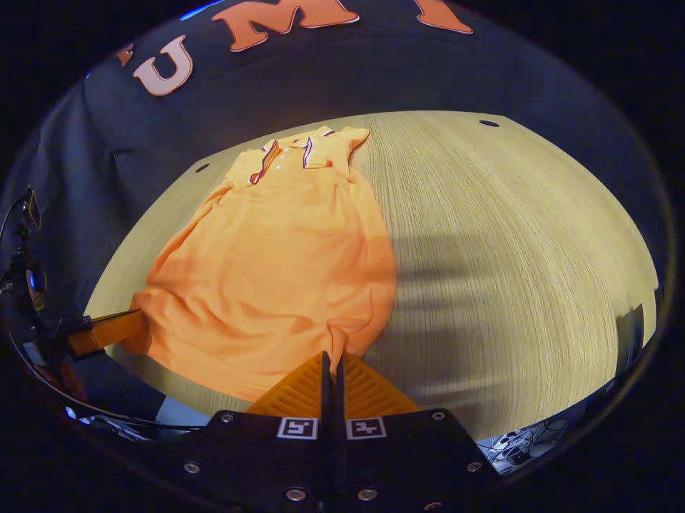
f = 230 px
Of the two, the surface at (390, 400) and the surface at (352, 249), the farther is the surface at (352, 249).
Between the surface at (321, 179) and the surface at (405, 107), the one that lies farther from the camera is the surface at (405, 107).
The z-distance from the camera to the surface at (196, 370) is 14.3 centimeters.
